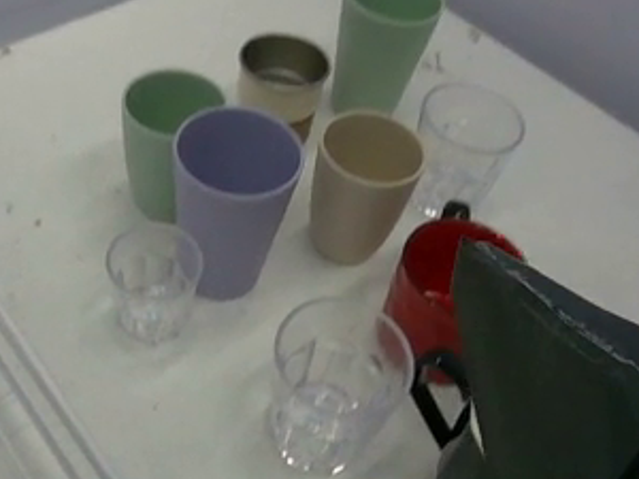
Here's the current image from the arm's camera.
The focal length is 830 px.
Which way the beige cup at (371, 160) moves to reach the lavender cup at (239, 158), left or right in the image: left.
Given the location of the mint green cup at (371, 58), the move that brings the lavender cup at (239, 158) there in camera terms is 112 millimetres to the right, 85 millimetres up and 116 millimetres forward.
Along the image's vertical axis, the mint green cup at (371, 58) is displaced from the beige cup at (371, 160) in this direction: up.
